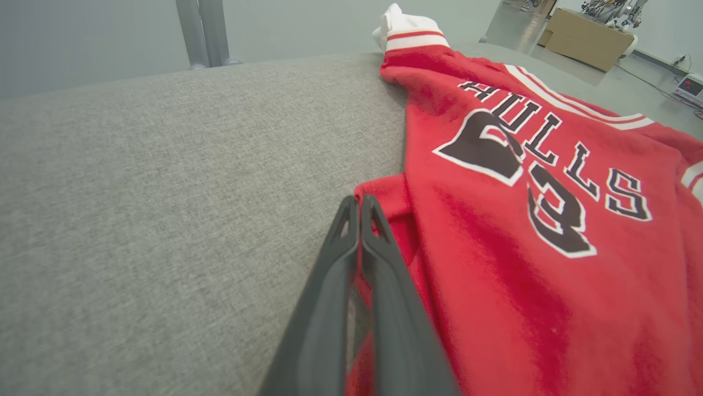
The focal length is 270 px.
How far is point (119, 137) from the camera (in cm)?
13.6
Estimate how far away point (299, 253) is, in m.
0.105
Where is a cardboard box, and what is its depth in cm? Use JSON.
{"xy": [585, 36], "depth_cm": 208.0}
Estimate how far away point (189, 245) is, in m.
0.100
